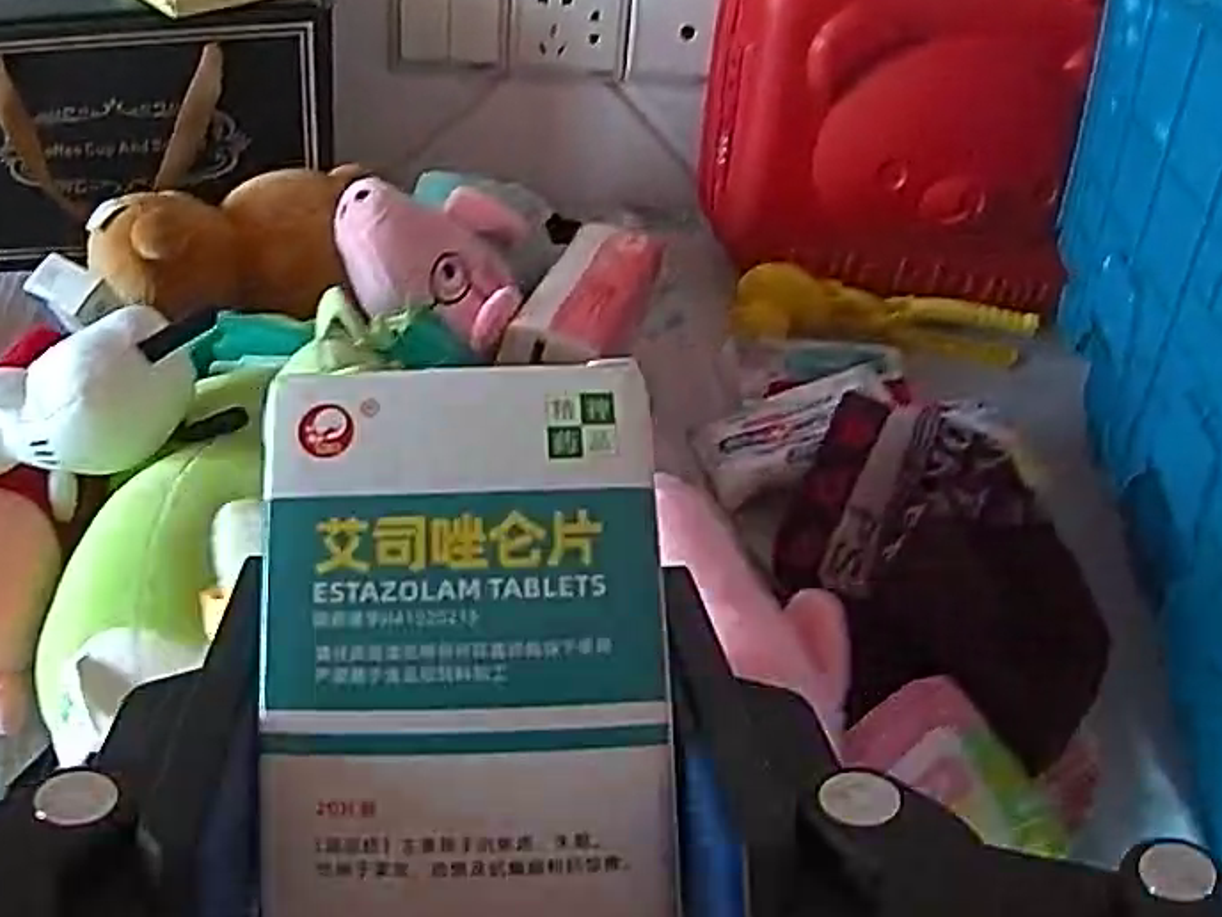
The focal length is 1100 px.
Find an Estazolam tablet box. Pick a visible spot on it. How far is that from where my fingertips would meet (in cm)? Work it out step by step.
Where the fingertips would meet: at (462, 617), depth ≈ 12.9 cm
Estazolam tablet box: at (471, 670), depth ≈ 9.2 cm
Forward = object depth − fingertip depth = 9.2 − 12.9 = -3.7 cm
Right of the fingertips ≈ 0.0 cm
Down from the fingertips ≈ -0.6 cm
Straight-line distance = √(forward² + right² + down²) = √((-3.7)² + 0.0² + (-0.6)²) = 3.7 cm
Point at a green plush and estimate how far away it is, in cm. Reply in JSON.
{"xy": [146, 585], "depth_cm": 35.1}
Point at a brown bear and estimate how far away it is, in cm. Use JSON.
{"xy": [214, 233], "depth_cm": 57.5}
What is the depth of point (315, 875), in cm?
8.6
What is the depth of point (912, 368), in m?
0.64
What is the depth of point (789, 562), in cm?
47.2
